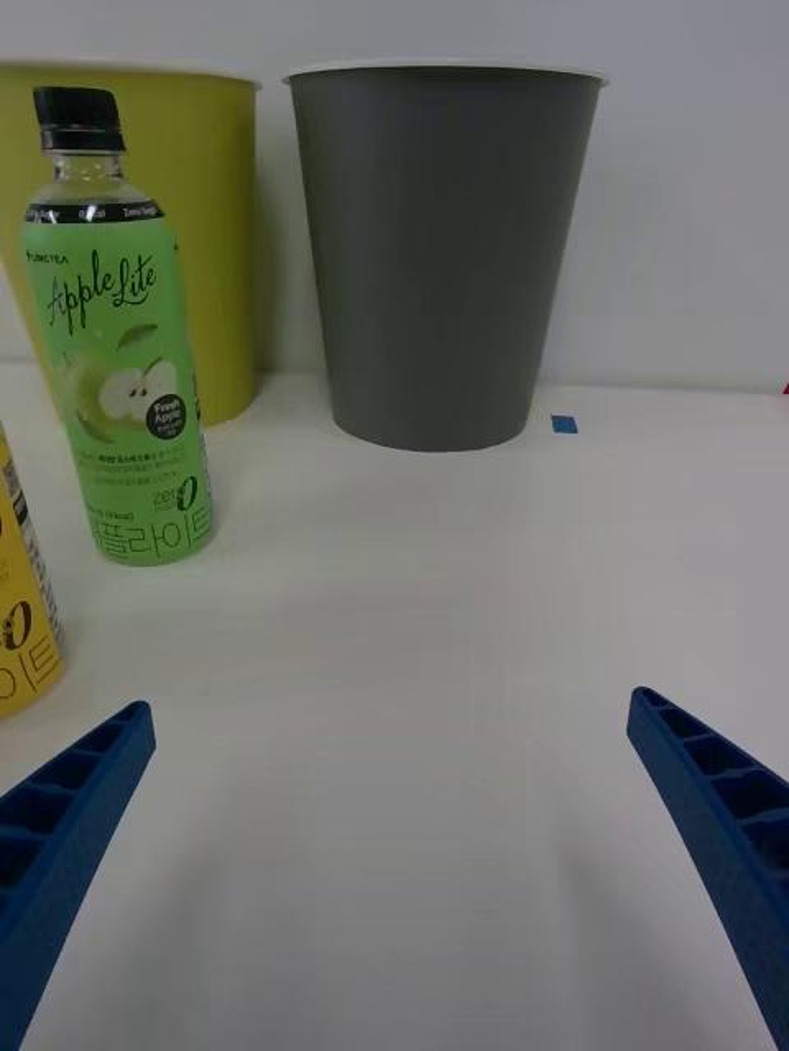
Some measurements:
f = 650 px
> The green bottle at pixel [106, 279] — how wide is it in reality?
2.3 inches
> Which lies at the greater depth: the gray bin at pixel [439, 235] or the green bottle at pixel [106, 279]?
the gray bin
> How far are the gray bin at pixel [439, 235] and the green bottle at pixel [106, 279] from each other?
7.9 inches
